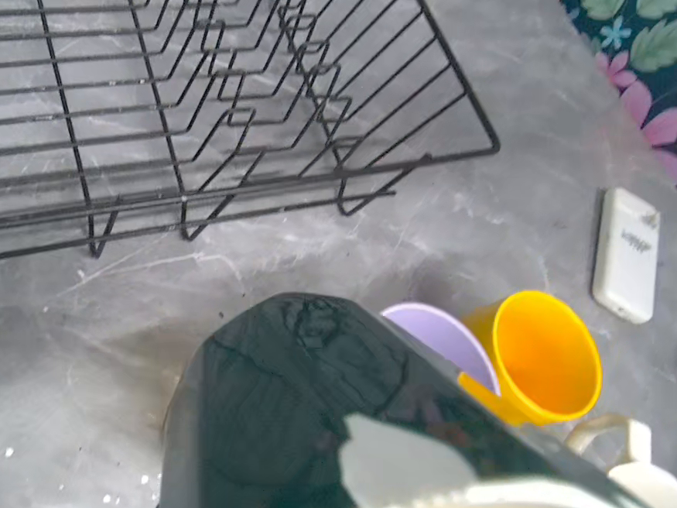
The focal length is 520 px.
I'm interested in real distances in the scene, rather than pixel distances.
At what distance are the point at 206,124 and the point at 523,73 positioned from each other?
15.80 inches

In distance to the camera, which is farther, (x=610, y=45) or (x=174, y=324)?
(x=610, y=45)

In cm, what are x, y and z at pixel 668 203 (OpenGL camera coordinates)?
(33.8, 4.8, -70.3)

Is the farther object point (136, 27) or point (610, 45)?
point (610, 45)

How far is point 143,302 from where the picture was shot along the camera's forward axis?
14.39 inches

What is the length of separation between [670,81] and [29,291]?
774 mm

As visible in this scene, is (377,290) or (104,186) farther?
(377,290)

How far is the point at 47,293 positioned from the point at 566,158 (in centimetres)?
55.8

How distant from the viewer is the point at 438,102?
0.607 meters

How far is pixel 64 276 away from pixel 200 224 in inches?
4.36

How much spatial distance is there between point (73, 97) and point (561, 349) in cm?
41.3

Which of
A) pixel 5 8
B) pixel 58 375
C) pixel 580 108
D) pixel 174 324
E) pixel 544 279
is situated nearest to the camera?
pixel 58 375

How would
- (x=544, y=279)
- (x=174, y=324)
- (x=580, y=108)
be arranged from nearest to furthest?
(x=174, y=324) < (x=544, y=279) < (x=580, y=108)

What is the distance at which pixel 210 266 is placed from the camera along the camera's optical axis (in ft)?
1.325

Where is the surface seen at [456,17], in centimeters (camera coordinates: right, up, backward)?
(12.1, 25.4, -68.1)

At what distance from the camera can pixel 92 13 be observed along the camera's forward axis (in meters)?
0.444

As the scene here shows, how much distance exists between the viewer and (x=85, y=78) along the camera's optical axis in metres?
0.413

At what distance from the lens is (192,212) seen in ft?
1.361

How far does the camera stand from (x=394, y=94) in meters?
0.584

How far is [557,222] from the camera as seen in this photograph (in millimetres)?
612

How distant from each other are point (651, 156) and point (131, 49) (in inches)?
23.53

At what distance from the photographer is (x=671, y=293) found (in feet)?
2.103

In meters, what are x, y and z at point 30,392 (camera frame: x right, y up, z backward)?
(-0.204, -0.087, -0.303)
